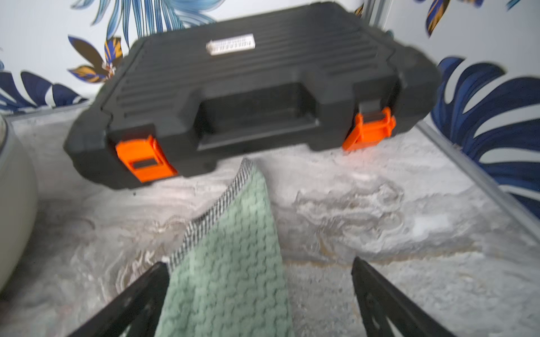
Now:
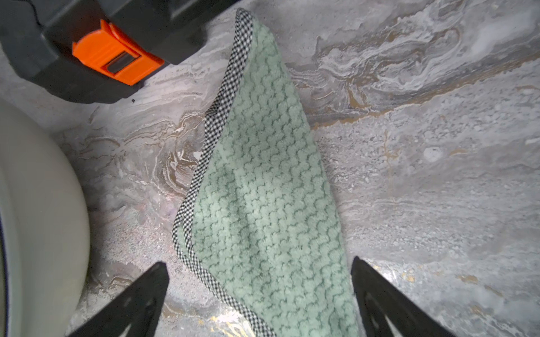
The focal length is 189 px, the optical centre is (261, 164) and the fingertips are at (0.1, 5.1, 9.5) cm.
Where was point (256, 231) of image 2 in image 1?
out of view
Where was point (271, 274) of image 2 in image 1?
out of view
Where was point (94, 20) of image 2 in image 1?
[145, 134]
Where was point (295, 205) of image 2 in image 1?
out of view
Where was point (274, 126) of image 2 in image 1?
[249, 250]
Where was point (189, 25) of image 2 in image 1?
[208, 156]
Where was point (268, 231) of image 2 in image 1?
out of view
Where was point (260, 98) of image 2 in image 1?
[243, 221]
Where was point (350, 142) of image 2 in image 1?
[320, 289]
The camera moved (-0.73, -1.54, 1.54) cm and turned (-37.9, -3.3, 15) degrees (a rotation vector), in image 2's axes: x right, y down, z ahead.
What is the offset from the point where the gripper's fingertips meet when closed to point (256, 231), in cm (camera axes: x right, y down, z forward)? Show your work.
Match in image 1: out of view, so can't triangulate
Depth ≈ 15.6 cm
Right of the camera ≈ -0.4 cm
Down from the camera ≈ 5.1 cm
From the fingertips = (right, down, depth) - fingertips = (-0.4, 5.1, 15.6) - (0.1, 5.1, 9.5) = (-0.5, 0.0, 6.1) cm
Between the fingers? no
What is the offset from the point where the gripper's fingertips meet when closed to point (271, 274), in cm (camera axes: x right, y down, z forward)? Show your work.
Match in image 1: out of view, so can't triangulate
Depth ≈ 15.2 cm
Right of the camera ≈ 0.8 cm
Down from the camera ≈ 8.3 cm
From the fingertips = (right, down, depth) - fingertips = (0.8, 8.3, 15.2) - (0.1, 5.1, 9.5) = (0.7, 3.2, 5.7) cm
Between the fingers? no
